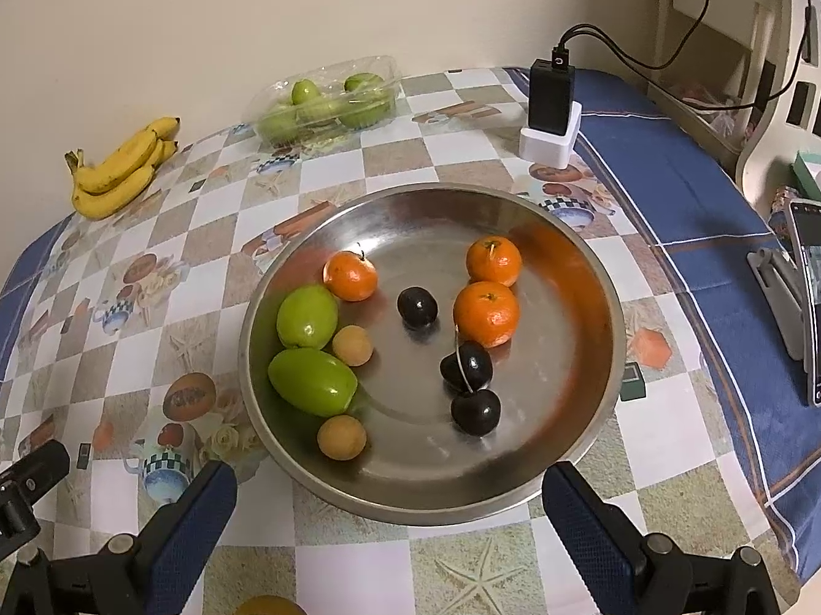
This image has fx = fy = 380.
Question: Which one is the better candidate to be covered up by placing the other over it, the dark cherry @ (475, 411) or the metal bowl @ (420, 472)?
Answer: the dark cherry

Question: If a lid made to fit the dark cherry @ (475, 411) were put over the metal bowl @ (420, 472), would it be too small?
Answer: yes

